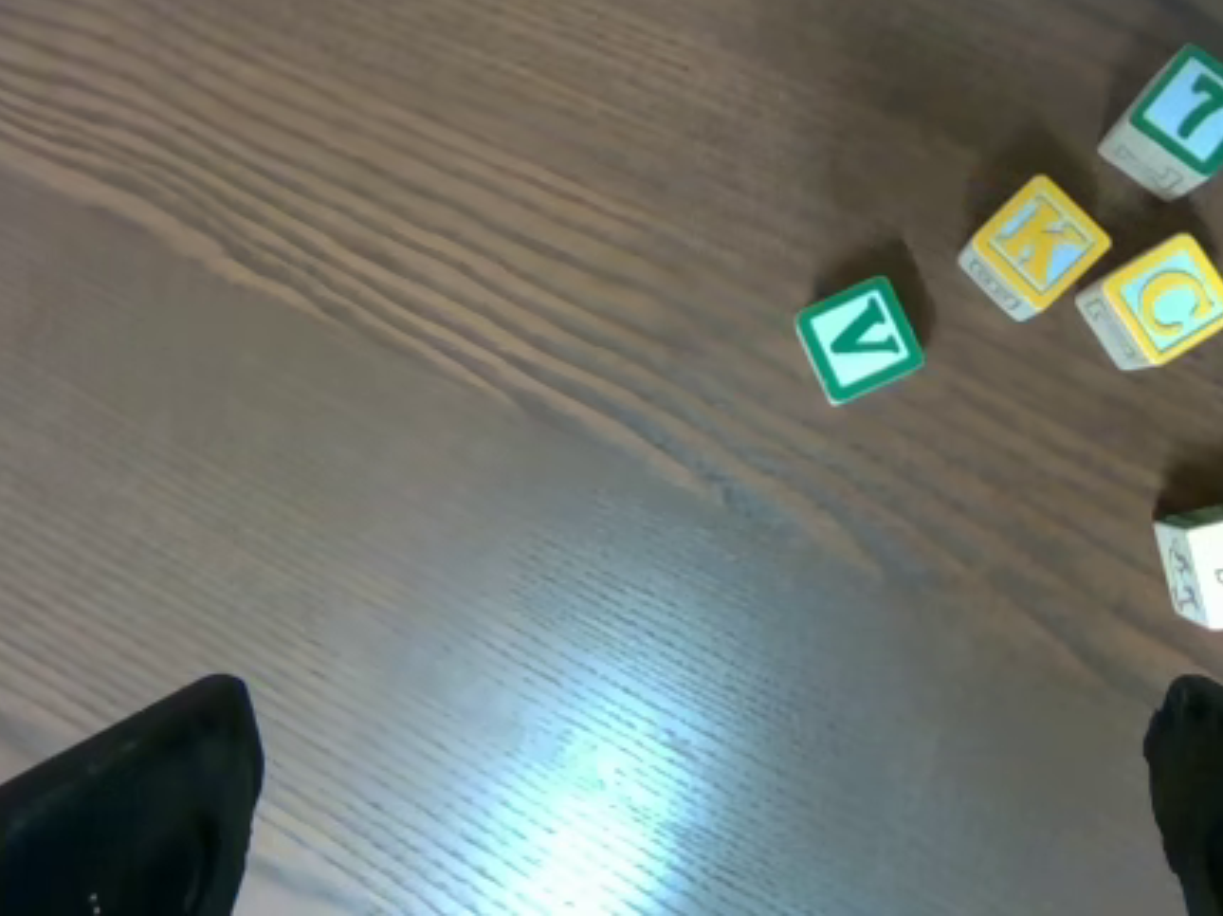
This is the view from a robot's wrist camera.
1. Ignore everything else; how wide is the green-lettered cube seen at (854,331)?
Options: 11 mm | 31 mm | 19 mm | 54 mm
31 mm
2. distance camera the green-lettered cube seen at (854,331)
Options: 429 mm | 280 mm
280 mm
